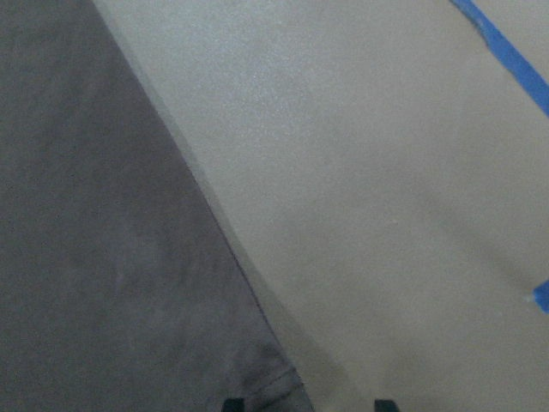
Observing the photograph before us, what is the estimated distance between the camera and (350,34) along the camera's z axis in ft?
0.640

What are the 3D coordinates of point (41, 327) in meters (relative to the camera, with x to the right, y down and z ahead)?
(-0.102, 0.053, 0.172)

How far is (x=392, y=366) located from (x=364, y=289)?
0.031 m

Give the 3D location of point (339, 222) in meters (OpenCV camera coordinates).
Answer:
(0.027, 0.008, 0.171)

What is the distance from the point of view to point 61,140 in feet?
0.643

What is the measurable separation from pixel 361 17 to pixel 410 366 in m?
0.162

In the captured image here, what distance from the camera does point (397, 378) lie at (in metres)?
0.152

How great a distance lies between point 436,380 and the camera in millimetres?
151

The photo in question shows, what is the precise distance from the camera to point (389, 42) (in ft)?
0.628

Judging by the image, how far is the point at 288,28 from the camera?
0.655ft

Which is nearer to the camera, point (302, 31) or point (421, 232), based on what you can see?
point (421, 232)

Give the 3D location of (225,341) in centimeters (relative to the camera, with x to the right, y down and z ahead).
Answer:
(-2.1, 5.6, 16.3)

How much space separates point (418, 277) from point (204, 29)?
15.9cm

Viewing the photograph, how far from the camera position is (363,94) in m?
0.186

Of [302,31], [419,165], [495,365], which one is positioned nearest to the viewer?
[495,365]

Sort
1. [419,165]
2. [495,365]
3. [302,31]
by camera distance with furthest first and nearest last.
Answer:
1. [302,31]
2. [419,165]
3. [495,365]

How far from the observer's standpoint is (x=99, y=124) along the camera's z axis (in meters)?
0.196

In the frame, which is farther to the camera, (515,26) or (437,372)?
(515,26)

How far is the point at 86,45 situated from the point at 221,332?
16.5 centimetres

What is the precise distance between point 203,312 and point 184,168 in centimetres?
6.6

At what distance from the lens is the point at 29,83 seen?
0.207 meters

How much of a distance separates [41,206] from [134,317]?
7.2 centimetres
